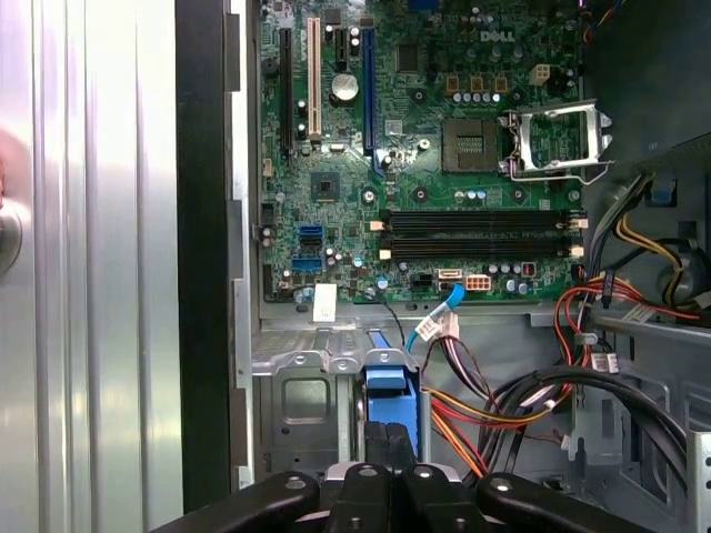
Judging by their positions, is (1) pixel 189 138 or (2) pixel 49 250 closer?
(1) pixel 189 138

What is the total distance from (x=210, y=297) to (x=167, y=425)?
22.3 cm

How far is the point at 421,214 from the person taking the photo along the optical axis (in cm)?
32.6

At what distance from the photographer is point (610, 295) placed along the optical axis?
294 mm

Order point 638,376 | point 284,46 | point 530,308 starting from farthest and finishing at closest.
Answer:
1. point 530,308
2. point 284,46
3. point 638,376

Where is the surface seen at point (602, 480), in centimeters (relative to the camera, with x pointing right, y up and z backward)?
(18.0, -15.2, -31.7)

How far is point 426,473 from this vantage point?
11.3cm

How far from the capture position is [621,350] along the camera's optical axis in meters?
0.29

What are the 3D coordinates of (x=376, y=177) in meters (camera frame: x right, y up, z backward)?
(0.015, 0.072, -0.330)

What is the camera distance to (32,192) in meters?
0.34

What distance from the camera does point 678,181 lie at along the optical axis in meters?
0.35

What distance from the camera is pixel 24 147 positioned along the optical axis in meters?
0.34

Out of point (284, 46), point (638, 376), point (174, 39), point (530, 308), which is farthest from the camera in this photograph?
point (530, 308)

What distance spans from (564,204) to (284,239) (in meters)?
0.21

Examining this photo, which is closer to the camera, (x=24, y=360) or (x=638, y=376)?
(x=638, y=376)

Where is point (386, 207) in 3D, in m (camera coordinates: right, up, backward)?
(0.023, 0.049, -0.330)

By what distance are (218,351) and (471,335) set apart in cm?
22.5

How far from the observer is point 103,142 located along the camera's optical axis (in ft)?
1.11

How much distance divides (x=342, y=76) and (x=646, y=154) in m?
0.21

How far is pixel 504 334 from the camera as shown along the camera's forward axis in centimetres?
34.5

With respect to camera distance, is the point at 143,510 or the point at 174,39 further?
the point at 143,510

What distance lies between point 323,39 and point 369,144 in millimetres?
87

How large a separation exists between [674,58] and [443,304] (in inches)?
7.68
